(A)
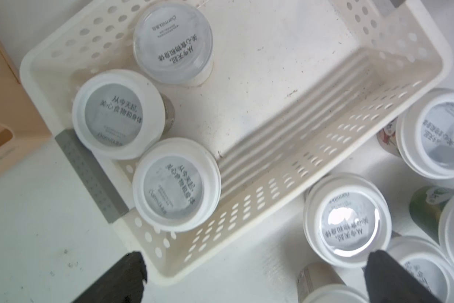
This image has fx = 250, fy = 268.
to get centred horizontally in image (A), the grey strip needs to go right.
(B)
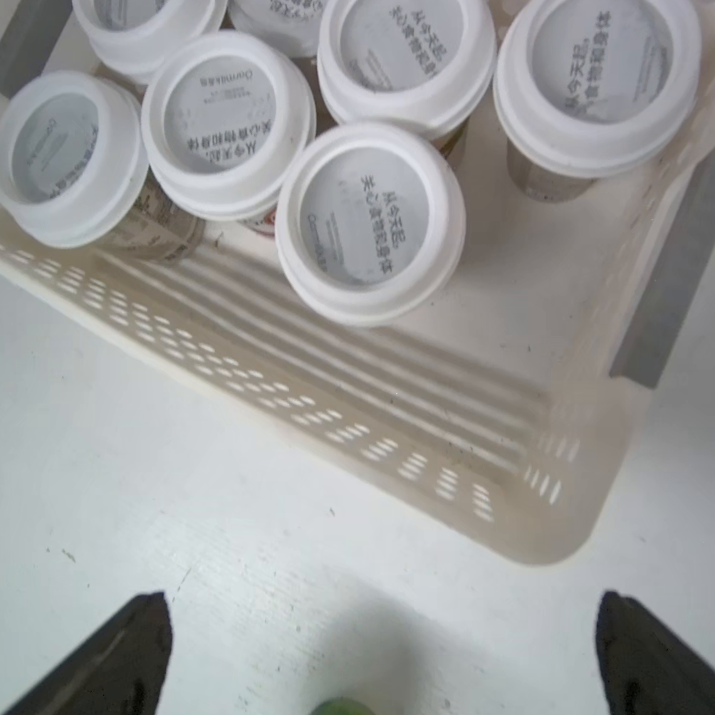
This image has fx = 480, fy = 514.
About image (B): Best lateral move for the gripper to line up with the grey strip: right.
